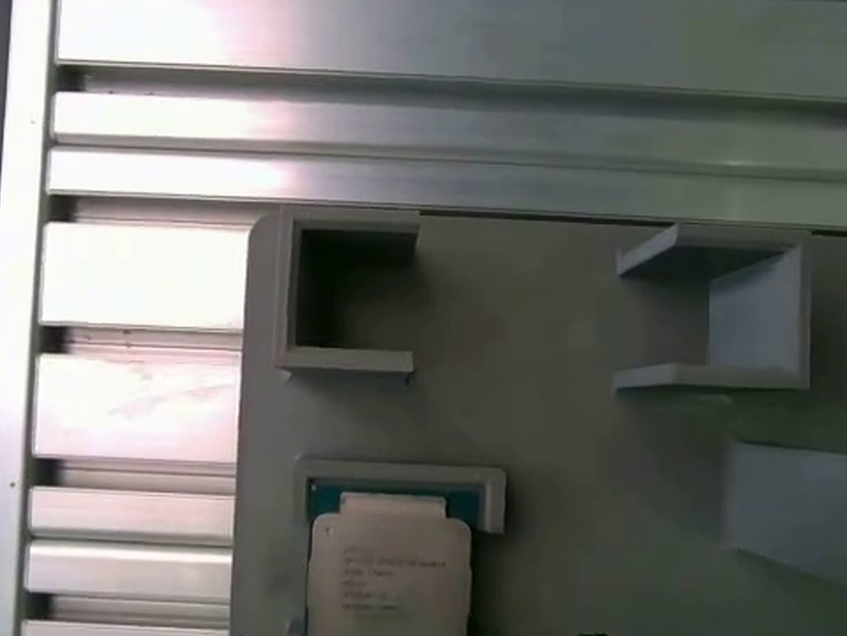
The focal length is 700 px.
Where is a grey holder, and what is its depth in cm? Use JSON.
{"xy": [752, 271], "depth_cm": 17.9}
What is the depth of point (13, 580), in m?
0.206
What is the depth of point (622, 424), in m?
0.200
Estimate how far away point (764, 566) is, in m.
0.200
